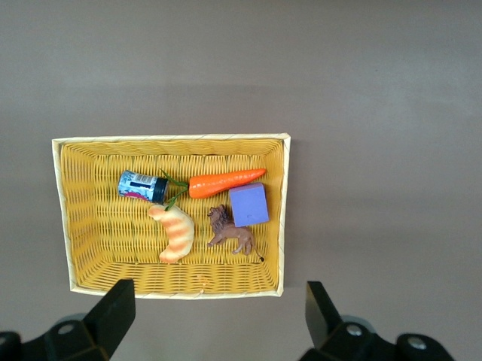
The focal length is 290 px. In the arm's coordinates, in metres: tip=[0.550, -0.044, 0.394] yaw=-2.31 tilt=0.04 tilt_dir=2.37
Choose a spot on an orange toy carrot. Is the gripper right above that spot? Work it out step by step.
Orange toy carrot: pixel (226, 182)
Going straight down, the gripper lands at: (235, 182)
Error right in the picture ≈ -0.016 m
Error up in the picture ≈ 0.001 m
Picture right, in the arm's axes = (cos(yaw), sin(yaw)) = (cos(-2.31), sin(-2.31)) = (-0.674, -0.739)
Picture up, in the arm's axes = (-sin(yaw), cos(yaw)) = (0.739, -0.674)
Move = error right * picture right + error up * picture up = -0.016 * (-0.674, -0.739) + 0.001 * (0.739, -0.674) = (0.012, 0.011) m
New position = tip + move = (0.550, -0.044) + (0.012, 0.011) = (0.562, -0.033) m
Length of the move = sqrt(0.012^2 + 0.011^2) = 0.016 m
Lined up (within 0.02 m)? 0.016 < 0.02, so yes
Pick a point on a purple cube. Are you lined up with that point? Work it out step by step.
Purple cube: pixel (248, 204)
Going straight down, the gripper lands at: (235, 182)
Error right in the picture ≈ 0.023 m
Error up in the picture ≈ -0.032 m
Picture right, in the arm's axes = (cos(yaw), sin(yaw)) = (cos(-2.31), sin(-2.31)) = (-0.674, -0.739)
Picture up, in the arm's axes = (-sin(yaw), cos(yaw)) = (0.739, -0.674)
Move = error right * picture right + error up * picture up = 0.023 * (-0.674, -0.739) + (-0.032) * (0.739, -0.674) = (-0.039, 0.005) m
New position = tip + move = (0.550, -0.044) + (-0.039, 0.005) = (0.511, -0.039) m
Length of the move = sqrt((-0.039)^2 + 0.005^2) = 0.039 m
Lined up (within 0.02 m)? 0.039 >= 0.02, so no
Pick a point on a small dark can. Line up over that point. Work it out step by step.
Small dark can: pixel (141, 186)
Going straight down, the gripper lands at: (235, 182)
Error right in the picture ≈ -0.162 m
Error up in the picture ≈ 0.000 m
Picture right, in the arm's axes = (cos(yaw), sin(yaw)) = (cos(-2.31), sin(-2.31)) = (-0.674, -0.739)
Picture up, in the arm's axes = (-sin(yaw), cos(yaw)) = (0.739, -0.674)
Move = error right * picture right + error up * picture up = -0.162 * (-0.674, -0.739) + 0.000 * (0.739, -0.674) = (0.109, 0.120) m
New position = tip + move = (0.550, -0.044) + (0.109, 0.120) = (0.659, 0.076) m
Length of the move = sqrt(0.109^2 + 0.120^2) = 0.162 m
Lined up before the move (within 0.02 m)? 0.162 >= 0.02, so no
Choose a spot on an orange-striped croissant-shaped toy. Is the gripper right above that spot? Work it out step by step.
Orange-striped croissant-shaped toy: pixel (174, 233)
Going straight down, the gripper lands at: (235, 182)
Error right in the picture ≈ -0.112 m
Error up in the picture ≈ -0.090 m
Picture right, in the arm's axes = (cos(yaw), sin(yaw)) = (cos(-2.31), sin(-2.31)) = (-0.674, -0.739)
Picture up, in the arm's axes = (-sin(yaw), cos(yaw)) = (0.739, -0.674)
Move = error right * picture right + error up * picture up = -0.112 * (-0.674, -0.739) + (-0.090) * (0.739, -0.674) = (0.009, 0.143) m
New position = tip + move = (0.550, -0.044) + (0.009, 0.143) = (0.559, 0.099) m
Length of the move = sqrt(0.009^2 + 0.143^2) = 0.143 m
Lined up (within 0.02 m)? 0.143 >= 0.02, so no
